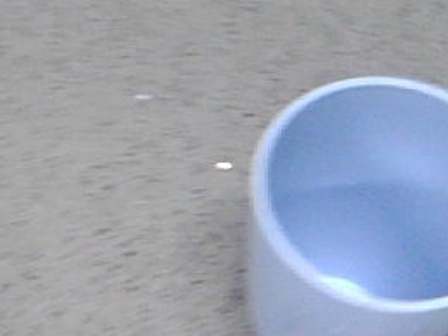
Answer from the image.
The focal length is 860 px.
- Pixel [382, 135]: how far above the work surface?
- About 3.4 in.
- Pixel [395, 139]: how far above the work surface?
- About 3.4 in.
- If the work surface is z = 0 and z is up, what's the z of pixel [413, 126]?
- About 3.7 in.
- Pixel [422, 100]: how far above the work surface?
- About 4.1 in.
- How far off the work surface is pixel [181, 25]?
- About 0.0 in.
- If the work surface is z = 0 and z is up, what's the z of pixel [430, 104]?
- About 4.1 in.
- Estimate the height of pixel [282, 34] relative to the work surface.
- About 0.0 in.
